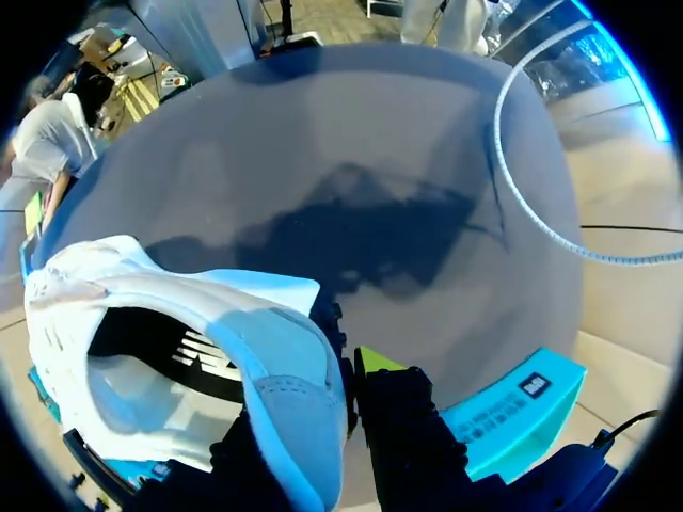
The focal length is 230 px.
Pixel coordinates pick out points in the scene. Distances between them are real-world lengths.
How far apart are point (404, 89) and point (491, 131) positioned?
0.537 feet

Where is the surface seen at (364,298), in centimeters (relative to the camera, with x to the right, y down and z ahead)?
(3.0, 4.5, 27.0)

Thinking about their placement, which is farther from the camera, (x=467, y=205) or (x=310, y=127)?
(x=467, y=205)

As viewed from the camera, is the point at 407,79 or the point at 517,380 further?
the point at 517,380

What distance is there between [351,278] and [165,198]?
27.7 cm

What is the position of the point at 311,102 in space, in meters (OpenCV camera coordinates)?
(-0.037, -0.208, 0.243)

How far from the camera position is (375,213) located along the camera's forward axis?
0.861 feet

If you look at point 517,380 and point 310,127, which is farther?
point 517,380

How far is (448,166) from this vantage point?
0.266 metres

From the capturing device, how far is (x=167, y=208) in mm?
237

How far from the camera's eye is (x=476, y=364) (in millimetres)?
298

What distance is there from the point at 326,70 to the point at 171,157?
254mm

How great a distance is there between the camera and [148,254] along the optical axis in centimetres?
23.9

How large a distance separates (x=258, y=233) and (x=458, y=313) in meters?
0.287

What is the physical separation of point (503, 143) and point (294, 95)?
34.4 centimetres

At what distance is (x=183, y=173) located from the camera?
0.771 ft

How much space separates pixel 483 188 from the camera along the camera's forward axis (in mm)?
274

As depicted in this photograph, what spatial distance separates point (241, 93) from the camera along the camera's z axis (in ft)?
0.758

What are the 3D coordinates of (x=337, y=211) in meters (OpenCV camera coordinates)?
(-0.002, -0.057, 0.258)

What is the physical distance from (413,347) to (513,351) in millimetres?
236

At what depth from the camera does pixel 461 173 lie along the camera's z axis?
0.269 m
